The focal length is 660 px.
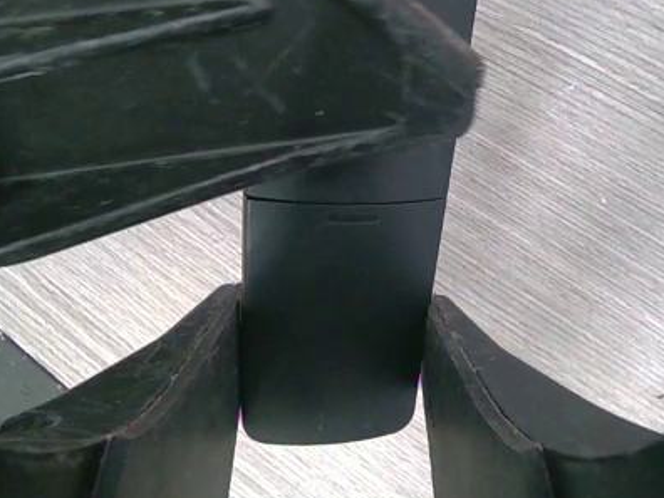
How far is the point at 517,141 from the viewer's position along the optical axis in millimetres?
297

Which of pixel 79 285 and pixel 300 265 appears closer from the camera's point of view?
pixel 300 265

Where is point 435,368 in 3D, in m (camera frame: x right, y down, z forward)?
(0.020, 0.022, 0.125)

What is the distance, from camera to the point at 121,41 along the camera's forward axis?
7.9cm

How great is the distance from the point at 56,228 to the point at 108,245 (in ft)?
0.91

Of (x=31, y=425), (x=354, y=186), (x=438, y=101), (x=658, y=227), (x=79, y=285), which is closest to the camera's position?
(x=31, y=425)

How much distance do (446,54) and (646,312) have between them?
232mm

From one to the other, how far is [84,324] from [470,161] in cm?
21.9

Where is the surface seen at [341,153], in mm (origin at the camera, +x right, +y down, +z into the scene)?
(1, -14, 96)

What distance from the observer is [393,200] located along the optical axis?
11.9cm

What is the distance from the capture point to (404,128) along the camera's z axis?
96 mm

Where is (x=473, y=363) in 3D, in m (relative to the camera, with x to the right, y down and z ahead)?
(0.022, 0.017, 0.100)

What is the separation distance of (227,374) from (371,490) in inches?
8.36

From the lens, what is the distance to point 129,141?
0.09m

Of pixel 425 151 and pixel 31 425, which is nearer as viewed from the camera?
pixel 31 425

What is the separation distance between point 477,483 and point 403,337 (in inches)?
1.83

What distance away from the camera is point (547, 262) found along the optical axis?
0.29 meters

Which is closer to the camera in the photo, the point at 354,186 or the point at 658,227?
the point at 354,186

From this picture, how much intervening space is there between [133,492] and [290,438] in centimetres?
6.7

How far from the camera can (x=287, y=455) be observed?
12.77 inches

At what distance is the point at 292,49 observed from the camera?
0.280 feet

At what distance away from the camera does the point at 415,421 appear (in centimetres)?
30.8

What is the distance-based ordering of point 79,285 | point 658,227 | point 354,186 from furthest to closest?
point 79,285 → point 658,227 → point 354,186
